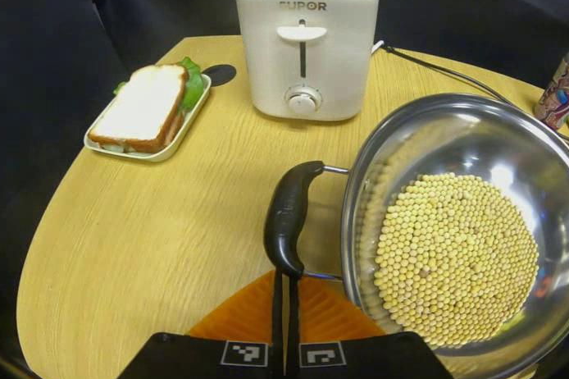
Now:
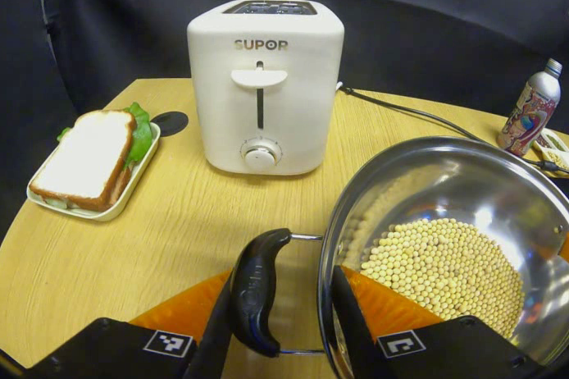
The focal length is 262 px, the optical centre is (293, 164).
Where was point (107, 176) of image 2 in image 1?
[163, 121]
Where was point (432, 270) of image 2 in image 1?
[453, 223]
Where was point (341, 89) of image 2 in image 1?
[382, 47]
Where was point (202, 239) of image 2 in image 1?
[247, 175]
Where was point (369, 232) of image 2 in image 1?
[395, 178]
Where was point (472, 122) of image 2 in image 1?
[510, 90]
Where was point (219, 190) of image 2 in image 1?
[264, 133]
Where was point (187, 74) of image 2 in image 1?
[235, 31]
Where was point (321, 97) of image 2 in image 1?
[360, 51]
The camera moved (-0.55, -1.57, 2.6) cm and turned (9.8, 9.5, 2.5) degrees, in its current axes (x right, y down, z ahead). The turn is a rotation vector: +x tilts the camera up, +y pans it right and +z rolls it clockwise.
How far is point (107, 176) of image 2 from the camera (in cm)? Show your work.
In image 1: (163, 121)
Lens distortion: too large to triangulate
Depth by eye: about 18.4 cm
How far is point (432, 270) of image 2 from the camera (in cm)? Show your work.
In image 1: (453, 223)
Lens distortion: too large to triangulate
Depth by eye: about 17.7 cm
